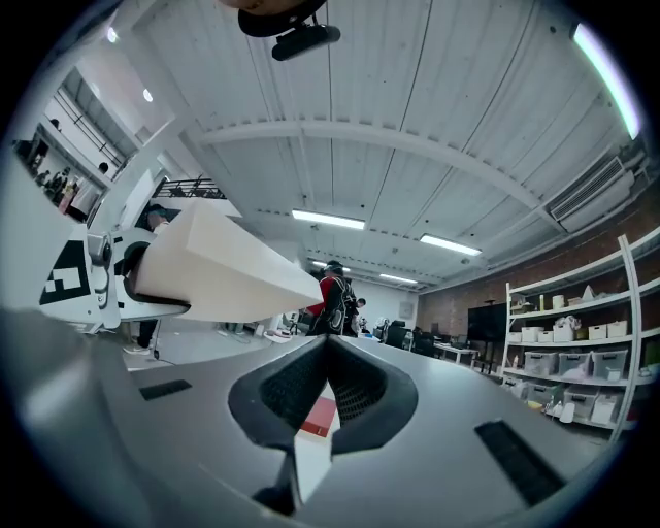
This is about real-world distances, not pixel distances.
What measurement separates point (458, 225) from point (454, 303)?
304.9cm

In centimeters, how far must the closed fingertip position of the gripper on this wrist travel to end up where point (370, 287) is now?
569.4

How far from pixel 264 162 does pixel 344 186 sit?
1390 millimetres

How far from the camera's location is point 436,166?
1.617 meters

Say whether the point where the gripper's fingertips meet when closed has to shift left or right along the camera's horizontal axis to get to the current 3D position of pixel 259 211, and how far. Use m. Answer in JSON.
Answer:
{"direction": "left", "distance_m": 1.783}

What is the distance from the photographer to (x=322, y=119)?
4.675ft

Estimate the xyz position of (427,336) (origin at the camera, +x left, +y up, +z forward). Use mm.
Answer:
(-2989, -2360, 3995)

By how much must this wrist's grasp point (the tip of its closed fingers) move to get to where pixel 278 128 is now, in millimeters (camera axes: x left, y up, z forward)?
(580, 1584, 1350)

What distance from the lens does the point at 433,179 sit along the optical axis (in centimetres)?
182.5

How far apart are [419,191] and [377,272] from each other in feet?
11.923

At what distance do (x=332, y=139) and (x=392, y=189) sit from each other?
1164 millimetres

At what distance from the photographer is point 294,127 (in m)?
1.435

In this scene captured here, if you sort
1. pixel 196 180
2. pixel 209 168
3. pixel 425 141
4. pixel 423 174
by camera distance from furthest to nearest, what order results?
1. pixel 196 180
2. pixel 209 168
3. pixel 423 174
4. pixel 425 141

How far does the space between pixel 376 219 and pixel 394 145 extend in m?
1.719

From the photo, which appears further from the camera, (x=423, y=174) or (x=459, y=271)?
(x=459, y=271)

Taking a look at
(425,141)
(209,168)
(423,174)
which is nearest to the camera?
(425,141)

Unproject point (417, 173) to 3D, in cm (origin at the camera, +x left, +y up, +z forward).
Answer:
(-121.5, 118.3, 182.8)

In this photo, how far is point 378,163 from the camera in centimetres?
187.5

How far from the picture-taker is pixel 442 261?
3.855m

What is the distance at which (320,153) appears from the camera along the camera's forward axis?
1.922m

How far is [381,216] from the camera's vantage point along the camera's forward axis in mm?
2910

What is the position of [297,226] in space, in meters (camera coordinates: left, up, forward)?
(0.836, 0.870, 4.009)

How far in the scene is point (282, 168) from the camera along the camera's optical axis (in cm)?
229.8

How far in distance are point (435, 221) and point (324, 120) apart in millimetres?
2532

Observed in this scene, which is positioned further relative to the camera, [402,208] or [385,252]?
[385,252]

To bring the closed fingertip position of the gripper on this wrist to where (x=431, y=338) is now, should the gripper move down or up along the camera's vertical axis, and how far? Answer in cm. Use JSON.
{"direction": "down", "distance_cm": 231.6}

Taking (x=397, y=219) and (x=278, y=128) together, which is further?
(x=397, y=219)
